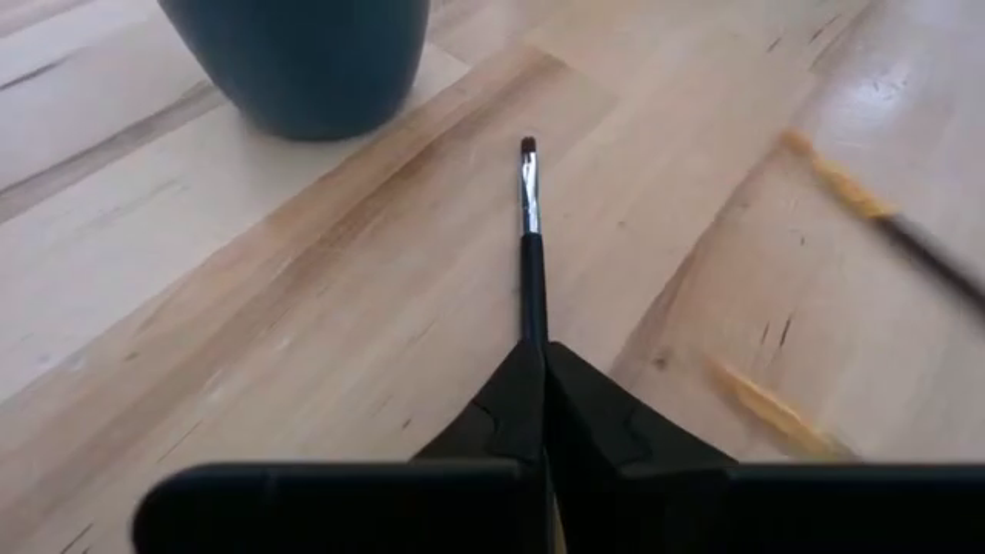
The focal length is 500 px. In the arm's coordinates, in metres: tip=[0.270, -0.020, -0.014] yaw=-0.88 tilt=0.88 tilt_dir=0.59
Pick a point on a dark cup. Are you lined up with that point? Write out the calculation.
Dark cup: pixel (310, 60)
Where the gripper would land if lowered straight down: (537, 377)
Offset right in the picture ≈ -0.058 m
Offset up in the picture ≈ 0.066 m
Picture right, in the arm's axes = (cos(yaw), sin(yaw)) = (cos(-0.88), sin(-0.88)) = (0.637, -0.771)
Picture up, in the arm's axes = (-sin(yaw), cos(yaw)) = (0.771, 0.637)
Move = offset right × picture right + offset up × picture up = -0.058 × (0.637, -0.771) + 0.066 × (0.771, 0.637) = (0.014, 0.087) m
Target = tip + move = (0.270, -0.020) + (0.014, 0.087) = (0.284, 0.067) m
Distance to move = √(0.014² + 0.087²) = 0.088 m
Lined up (within 0.02 m)? 0.088 ≥ 0.02, so no
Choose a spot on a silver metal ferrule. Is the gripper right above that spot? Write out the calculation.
Silver metal ferrule: pixel (528, 159)
Where the gripper would land if lowered straight down: (537, 377)
Offset right in the picture ≈ 0.000 m
Offset up in the picture ≈ 0.064 m
Picture right, in the arm's axes = (cos(yaw), sin(yaw)) = (cos(-0.88), sin(-0.88)) = (0.637, -0.771)
Picture up, in the arm's axes = (-sin(yaw), cos(yaw)) = (0.771, 0.637)
Move = offset right × picture right + offset up × picture up = 0.000 × (0.637, -0.771) + 0.064 × (0.771, 0.637) = (0.049, 0.041) m
Target = tip + move = (0.270, -0.020) + (0.049, 0.041) = (0.319, 0.021) m
Distance to move = √(0.049² + 0.041²) = 0.064 m
Lined up (within 0.02 m)? 0.064 ≥ 0.02, so no
